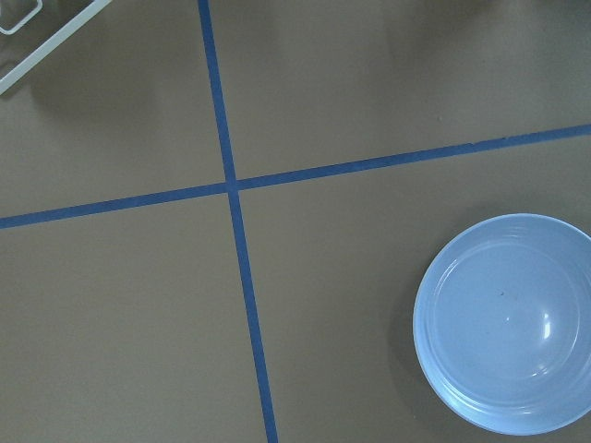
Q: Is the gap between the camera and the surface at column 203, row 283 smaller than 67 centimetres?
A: Yes.
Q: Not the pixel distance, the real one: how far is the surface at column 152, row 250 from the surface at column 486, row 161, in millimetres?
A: They're about 326 millimetres apart.
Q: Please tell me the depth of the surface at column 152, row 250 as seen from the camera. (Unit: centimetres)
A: I'd estimate 39.9 centimetres.
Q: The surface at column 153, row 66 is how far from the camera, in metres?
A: About 0.401 metres from the camera.
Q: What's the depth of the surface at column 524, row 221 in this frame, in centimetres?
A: Depth: 39.4 centimetres.
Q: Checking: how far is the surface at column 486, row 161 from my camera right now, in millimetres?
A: Depth: 411 millimetres.
